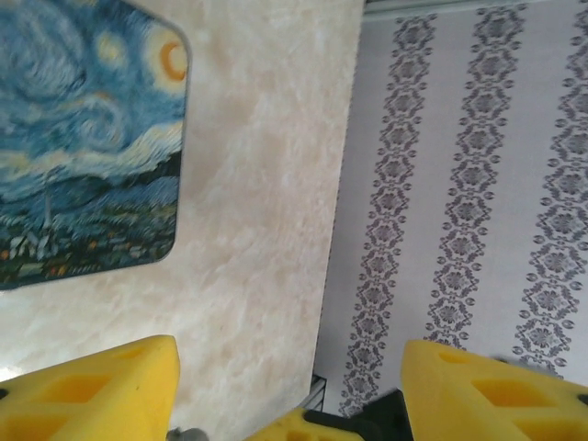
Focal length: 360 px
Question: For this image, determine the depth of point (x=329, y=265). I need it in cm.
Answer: 72.4 cm.

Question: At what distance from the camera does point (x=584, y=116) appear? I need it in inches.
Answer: 20.8 in.

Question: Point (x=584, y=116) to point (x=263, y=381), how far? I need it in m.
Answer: 0.606 m.

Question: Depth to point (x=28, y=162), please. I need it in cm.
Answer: 14.0 cm.

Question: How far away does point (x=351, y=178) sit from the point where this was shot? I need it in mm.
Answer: 702 mm.

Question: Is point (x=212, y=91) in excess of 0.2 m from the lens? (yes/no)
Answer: Yes.

